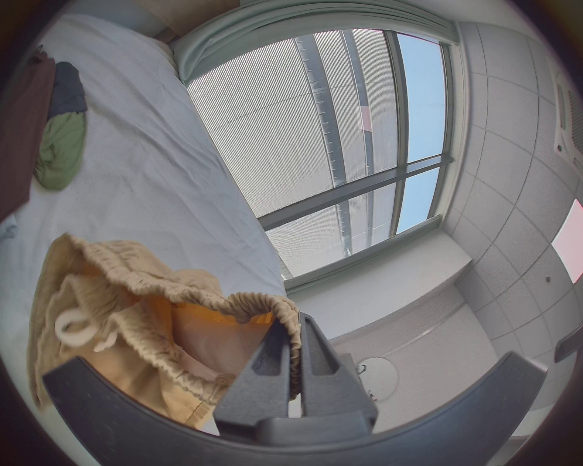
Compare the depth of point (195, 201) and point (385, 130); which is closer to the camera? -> Point (195, 201)
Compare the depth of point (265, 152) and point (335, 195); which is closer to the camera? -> Point (265, 152)
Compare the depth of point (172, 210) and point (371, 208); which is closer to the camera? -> Point (172, 210)
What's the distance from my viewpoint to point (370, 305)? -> ~170.4 cm
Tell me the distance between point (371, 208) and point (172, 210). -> ~183.5 cm
